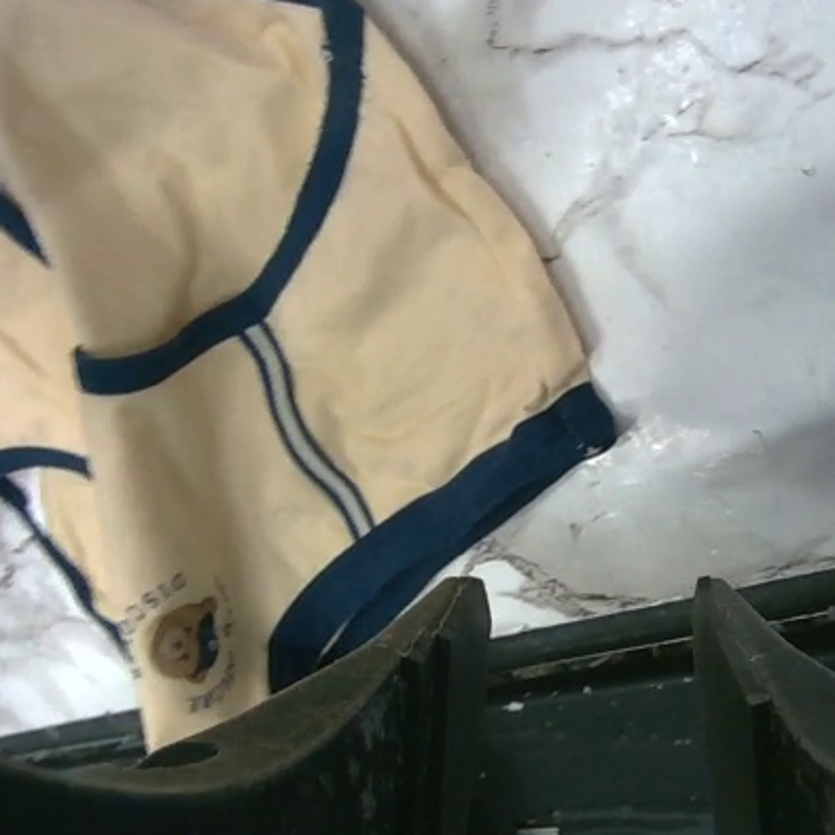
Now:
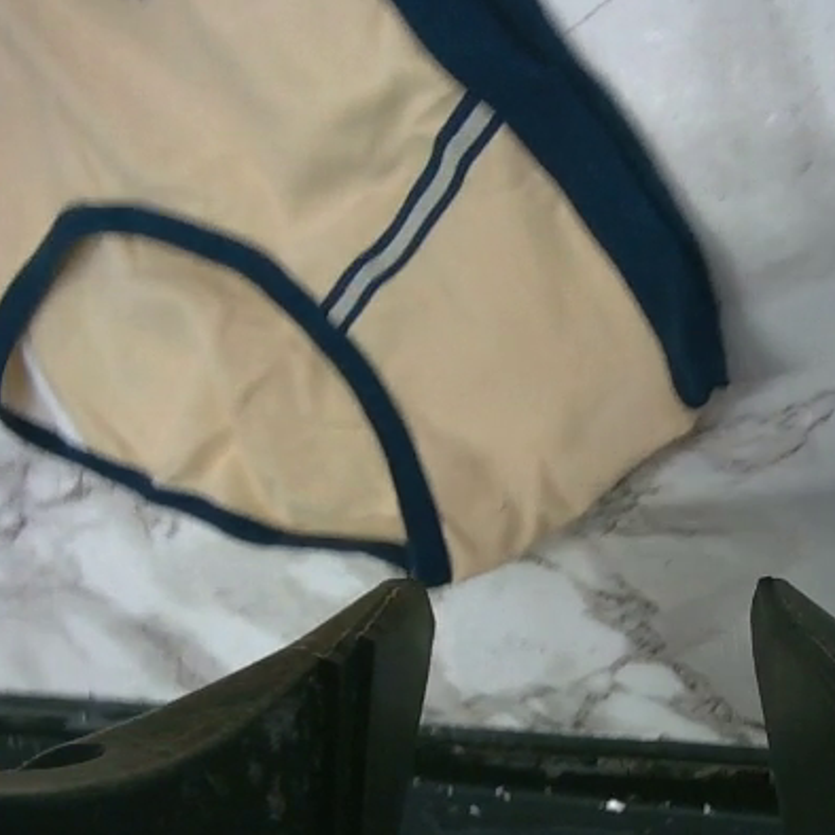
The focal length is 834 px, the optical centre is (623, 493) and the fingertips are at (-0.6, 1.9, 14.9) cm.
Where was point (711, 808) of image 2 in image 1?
[590, 688]
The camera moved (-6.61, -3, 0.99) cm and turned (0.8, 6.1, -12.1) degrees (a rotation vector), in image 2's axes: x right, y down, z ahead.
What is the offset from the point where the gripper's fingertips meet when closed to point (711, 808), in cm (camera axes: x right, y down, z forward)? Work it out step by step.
Match in image 1: (590, 688)
Lens distortion: small
Without the rotation = (590, 688) rotated by (-0.8, -6.1, 12.1) degrees = (458, 682)
Disparity in x = 458 − 711 = -253 px
Pixels from centre = 458 − 623 = -165 px
Depth = (focal length × move right − pixels from centre × move ahead) ÷ disparity = (834 × (-6.61) − (-165) × 0.99) ÷ (-253) = (-5512.74 − (-163.35)) ÷ (-253) = -5349.39 ÷ (-253) = 21.1 cm
Right of the camera = (x − centre x) × depth ÷ focal length = (711 − 623) × 21.1 ÷ 834 = 2.2 cm
Down from the camera = (y − centre y) × depth ÷ focal length = (808 − 493) × 21.1 ÷ 834 = 8.0 cm
Offset = (right, down, depth) − fingertips = (2.2, 8.0, 21.1) − (-0.6, 1.9, 14.9) = (2.8, 6.1, 6.2) cm
Between the fingers? no
